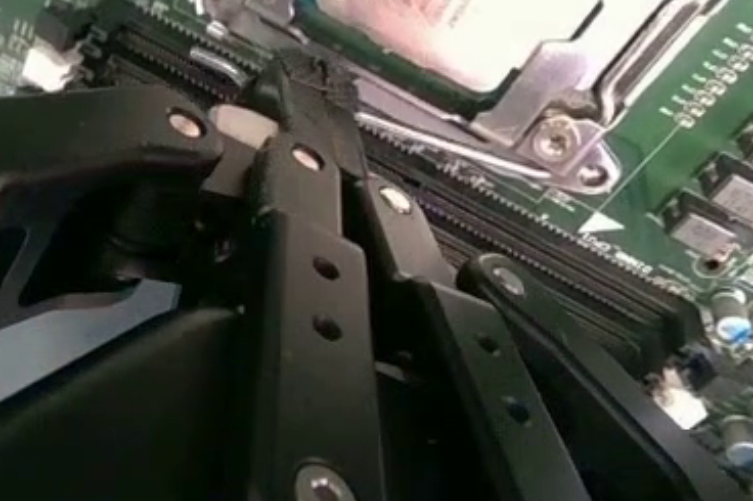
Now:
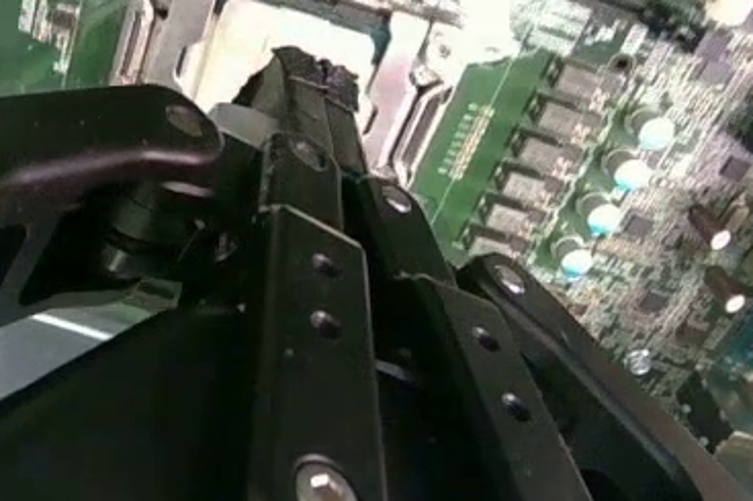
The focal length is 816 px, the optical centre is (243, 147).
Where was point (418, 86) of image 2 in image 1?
out of view
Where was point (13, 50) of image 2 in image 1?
out of view
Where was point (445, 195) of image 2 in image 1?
[658, 146]
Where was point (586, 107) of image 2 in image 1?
out of view
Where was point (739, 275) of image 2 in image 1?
out of view
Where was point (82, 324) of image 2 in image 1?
hidden
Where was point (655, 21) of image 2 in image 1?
out of view
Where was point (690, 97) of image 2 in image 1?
out of view
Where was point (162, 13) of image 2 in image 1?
out of view
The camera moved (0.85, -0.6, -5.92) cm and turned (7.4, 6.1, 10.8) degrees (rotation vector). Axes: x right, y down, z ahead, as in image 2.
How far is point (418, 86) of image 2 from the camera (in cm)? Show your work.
Match in image 1: out of view, so can't triangulate
Estimated depth ~ 20.4 cm
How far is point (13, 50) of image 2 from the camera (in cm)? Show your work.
Match in image 1: out of view, so can't triangulate
Estimated depth ~ 21.3 cm
